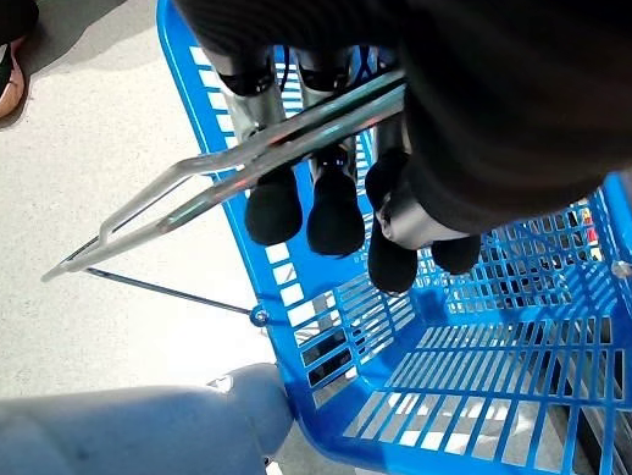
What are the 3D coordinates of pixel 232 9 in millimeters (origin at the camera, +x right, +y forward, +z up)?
(-16, 76, 43)

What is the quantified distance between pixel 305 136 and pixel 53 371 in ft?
2.552

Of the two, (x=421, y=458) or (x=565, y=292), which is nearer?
(x=421, y=458)

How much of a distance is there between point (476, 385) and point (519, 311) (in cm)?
11.4

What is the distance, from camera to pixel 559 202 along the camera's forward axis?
0.222ft

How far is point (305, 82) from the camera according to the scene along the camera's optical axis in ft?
0.441

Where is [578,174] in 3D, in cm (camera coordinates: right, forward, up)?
(4.2, 6.1, 1.0)

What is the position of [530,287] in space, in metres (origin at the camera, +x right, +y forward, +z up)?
(0.230, 0.399, -0.054)

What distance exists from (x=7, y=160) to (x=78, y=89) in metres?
0.187

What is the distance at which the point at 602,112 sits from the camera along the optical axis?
0.167ft

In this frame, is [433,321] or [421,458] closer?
[421,458]

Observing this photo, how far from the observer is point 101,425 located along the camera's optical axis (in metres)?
0.145

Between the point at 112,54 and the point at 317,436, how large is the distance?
0.774 m

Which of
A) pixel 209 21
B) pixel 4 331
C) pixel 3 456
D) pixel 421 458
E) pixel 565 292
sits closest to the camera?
pixel 209 21

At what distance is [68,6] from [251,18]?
0.920 meters

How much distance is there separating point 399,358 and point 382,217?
0.336m

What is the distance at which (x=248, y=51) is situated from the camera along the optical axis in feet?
0.316

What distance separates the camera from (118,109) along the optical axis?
737 millimetres

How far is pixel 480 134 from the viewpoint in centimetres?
5.9

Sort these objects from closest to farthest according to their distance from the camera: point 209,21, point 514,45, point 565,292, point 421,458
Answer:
1. point 514,45
2. point 209,21
3. point 421,458
4. point 565,292

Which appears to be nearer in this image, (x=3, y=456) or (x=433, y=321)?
(x=3, y=456)

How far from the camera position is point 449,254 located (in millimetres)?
125

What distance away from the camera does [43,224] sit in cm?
72.3
